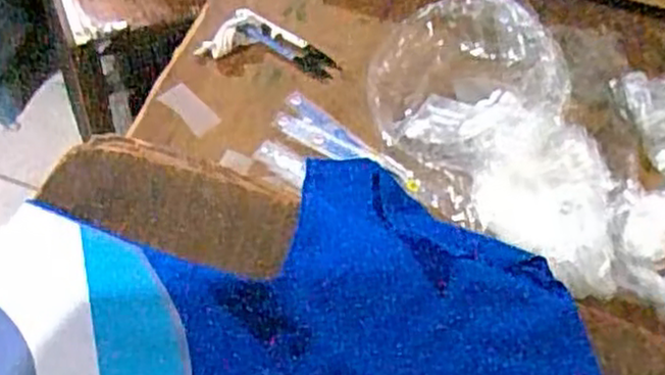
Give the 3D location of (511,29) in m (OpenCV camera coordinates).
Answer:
(0.150, -0.135, 0.663)

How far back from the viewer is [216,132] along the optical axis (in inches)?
27.34

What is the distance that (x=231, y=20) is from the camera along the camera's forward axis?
74.4 cm

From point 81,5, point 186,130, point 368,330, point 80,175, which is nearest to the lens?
point 368,330

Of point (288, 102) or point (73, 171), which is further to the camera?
point (288, 102)

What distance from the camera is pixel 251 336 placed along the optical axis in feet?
1.787

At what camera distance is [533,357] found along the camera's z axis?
1.832 ft

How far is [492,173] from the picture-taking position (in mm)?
659

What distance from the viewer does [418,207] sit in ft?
2.154

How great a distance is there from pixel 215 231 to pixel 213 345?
0.317 feet

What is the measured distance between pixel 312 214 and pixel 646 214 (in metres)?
0.267

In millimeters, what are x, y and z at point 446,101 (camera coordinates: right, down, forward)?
(101, -78, 701)

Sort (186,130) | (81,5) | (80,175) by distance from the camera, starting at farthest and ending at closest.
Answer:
(81,5), (186,130), (80,175)

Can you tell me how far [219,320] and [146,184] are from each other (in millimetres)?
137

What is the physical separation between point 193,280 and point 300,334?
87 mm

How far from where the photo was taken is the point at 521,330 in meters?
0.570

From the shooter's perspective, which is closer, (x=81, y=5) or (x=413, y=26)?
(x=413, y=26)

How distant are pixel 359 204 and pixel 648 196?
232 millimetres

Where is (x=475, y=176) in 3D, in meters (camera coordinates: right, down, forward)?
(0.118, -0.010, 0.662)

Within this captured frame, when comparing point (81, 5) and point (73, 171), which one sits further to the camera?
point (81, 5)

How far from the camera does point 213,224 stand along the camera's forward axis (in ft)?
1.986

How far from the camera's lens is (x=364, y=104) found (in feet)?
2.346

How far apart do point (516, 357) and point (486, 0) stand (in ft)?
1.041
